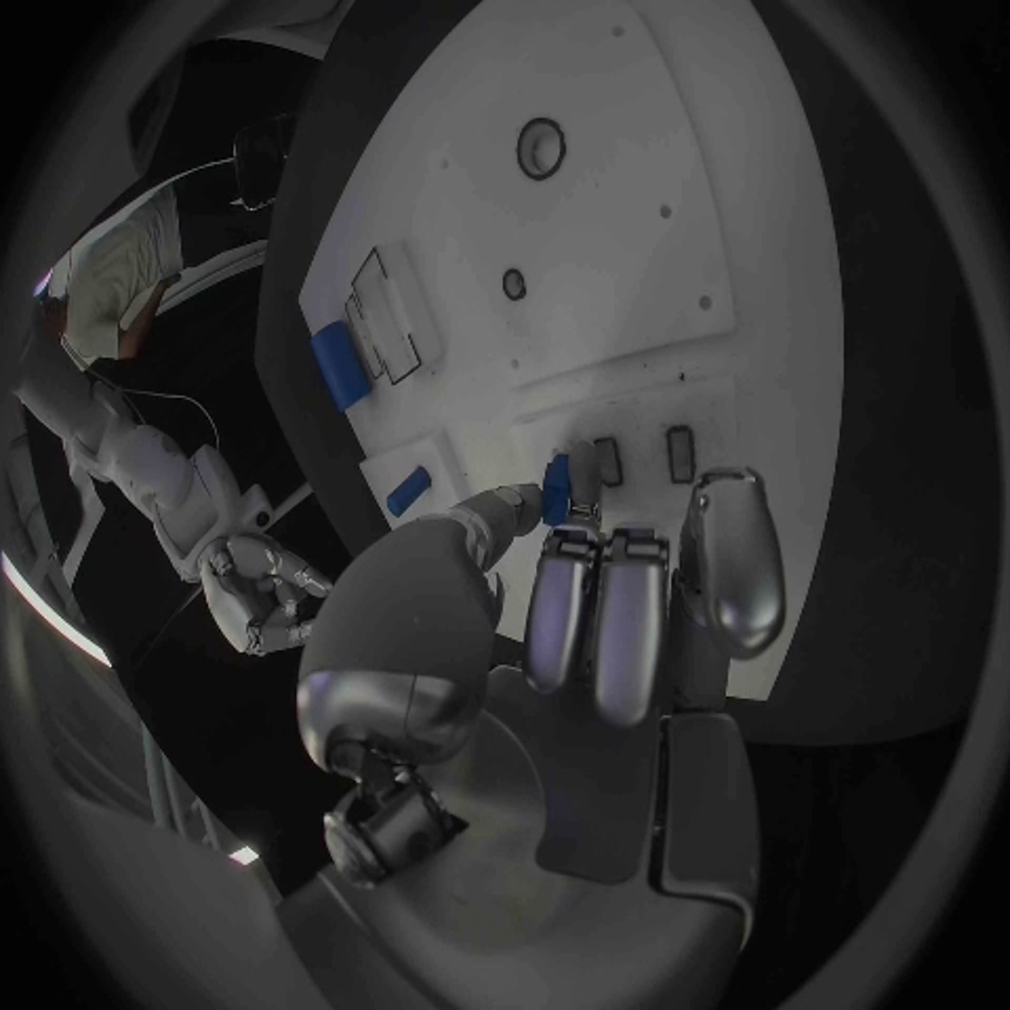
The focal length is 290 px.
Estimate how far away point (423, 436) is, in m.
0.21
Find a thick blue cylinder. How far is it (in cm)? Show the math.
Location: (335, 352)
Endpoints: (325, 326), (355, 400)
Span in the image = √((355 − 325)² + (400 − 326)²) = 80 px
True span ≈ 5.7 cm
Depth = focal length × true span / span in the image = 290 × 5.7 / 80 = 20.7 cm
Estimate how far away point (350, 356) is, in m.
0.20
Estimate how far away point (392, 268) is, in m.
0.14
